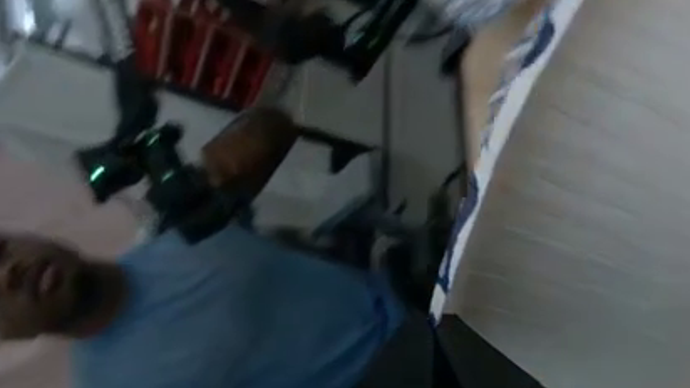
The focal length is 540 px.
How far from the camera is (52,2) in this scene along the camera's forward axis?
10.372 ft

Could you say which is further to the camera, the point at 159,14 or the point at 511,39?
the point at 159,14

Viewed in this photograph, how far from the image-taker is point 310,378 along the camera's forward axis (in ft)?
3.162

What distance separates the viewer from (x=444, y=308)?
0.110 meters

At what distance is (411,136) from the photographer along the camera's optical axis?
2.639 m

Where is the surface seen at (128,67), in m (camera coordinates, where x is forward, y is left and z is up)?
(0.735, 0.281, 0.163)

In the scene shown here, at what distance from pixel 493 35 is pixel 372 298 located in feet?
2.081

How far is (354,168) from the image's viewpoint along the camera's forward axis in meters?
1.077

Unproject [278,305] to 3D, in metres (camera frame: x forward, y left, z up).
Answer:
(0.972, 0.118, -0.201)

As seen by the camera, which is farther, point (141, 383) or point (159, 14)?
point (159, 14)

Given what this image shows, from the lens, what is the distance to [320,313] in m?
1.000

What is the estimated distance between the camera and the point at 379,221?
3.835 feet

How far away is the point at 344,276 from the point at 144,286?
366 millimetres

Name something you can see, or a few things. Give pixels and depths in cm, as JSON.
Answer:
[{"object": "blue shirt", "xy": [225, 350], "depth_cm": 90.4}]

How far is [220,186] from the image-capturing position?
791mm

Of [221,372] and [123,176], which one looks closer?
[123,176]

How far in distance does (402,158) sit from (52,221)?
5.114 ft

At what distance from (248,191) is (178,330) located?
0.875 ft
